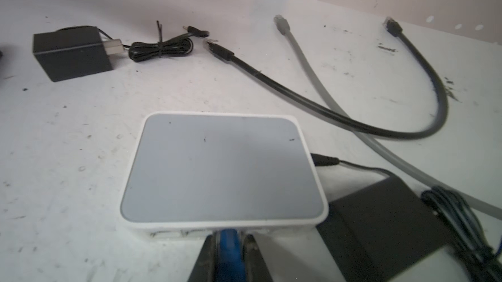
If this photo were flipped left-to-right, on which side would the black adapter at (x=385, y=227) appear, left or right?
left
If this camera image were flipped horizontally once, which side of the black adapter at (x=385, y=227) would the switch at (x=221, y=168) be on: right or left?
right
